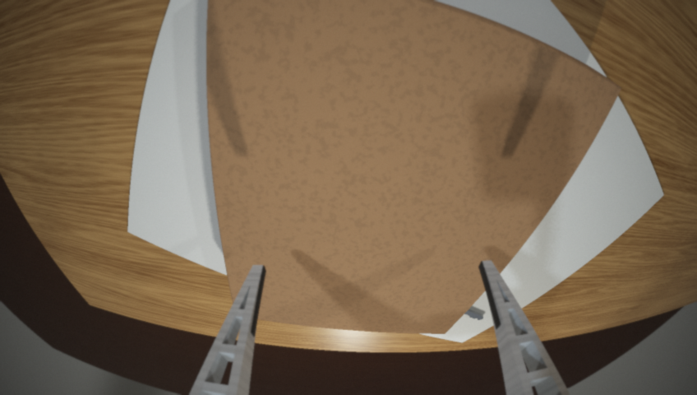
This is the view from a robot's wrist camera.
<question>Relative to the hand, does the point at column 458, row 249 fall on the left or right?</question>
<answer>Right for the point at column 458, row 249.</answer>
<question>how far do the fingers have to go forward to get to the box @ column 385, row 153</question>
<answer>Estimated 2.1 centimetres.</answer>
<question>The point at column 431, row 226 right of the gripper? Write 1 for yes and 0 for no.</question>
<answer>1</answer>
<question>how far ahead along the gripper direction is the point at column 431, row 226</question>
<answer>About 2.0 centimetres.</answer>
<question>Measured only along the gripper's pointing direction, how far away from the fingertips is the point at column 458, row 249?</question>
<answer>1.9 centimetres or so.</answer>
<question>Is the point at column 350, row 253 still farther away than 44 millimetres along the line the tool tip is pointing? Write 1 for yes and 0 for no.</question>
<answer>0</answer>
